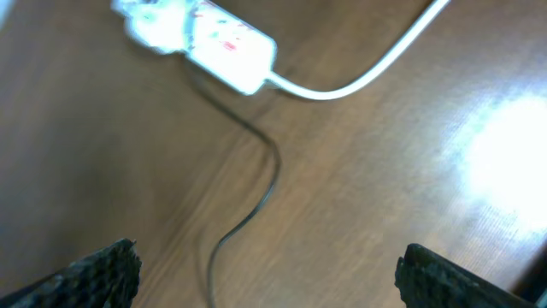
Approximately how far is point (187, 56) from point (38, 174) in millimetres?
277

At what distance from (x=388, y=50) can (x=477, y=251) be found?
0.229m

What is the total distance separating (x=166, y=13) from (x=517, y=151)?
0.390 metres

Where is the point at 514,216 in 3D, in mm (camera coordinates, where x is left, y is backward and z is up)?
(-244, -276, -64)

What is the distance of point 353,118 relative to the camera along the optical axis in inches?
12.14

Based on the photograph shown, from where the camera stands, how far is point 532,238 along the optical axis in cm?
27.2

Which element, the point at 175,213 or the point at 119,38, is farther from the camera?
the point at 119,38

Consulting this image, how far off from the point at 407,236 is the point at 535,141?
15.6 centimetres

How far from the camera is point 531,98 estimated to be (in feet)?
0.903

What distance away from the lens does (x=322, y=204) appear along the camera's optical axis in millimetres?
313

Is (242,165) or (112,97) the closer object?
(242,165)

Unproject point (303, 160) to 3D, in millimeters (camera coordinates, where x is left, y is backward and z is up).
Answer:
(-38, -318, -8)

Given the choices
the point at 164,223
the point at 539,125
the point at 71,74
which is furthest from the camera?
the point at 71,74

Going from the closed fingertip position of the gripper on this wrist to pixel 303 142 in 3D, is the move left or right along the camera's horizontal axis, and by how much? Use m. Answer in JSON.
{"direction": "right", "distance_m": 0.038}

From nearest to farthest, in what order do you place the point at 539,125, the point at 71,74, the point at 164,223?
the point at 539,125
the point at 164,223
the point at 71,74

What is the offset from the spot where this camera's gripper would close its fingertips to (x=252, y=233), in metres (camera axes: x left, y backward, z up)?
(0.022, -0.233, -0.060)

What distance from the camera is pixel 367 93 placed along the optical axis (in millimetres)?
306

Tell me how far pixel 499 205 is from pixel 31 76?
0.615m

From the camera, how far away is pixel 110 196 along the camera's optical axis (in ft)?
1.207

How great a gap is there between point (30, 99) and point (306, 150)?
0.405 m

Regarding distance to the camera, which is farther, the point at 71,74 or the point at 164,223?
the point at 71,74

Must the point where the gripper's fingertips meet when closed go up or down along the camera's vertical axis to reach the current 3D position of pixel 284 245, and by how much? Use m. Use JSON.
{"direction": "down", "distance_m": 0.072}

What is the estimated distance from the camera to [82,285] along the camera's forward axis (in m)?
0.068

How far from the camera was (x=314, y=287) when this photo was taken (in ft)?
1.025

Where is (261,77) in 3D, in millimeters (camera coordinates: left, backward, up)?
(10, -314, 85)

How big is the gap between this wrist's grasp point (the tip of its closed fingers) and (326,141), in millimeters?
233

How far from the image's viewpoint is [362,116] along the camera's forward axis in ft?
1.006
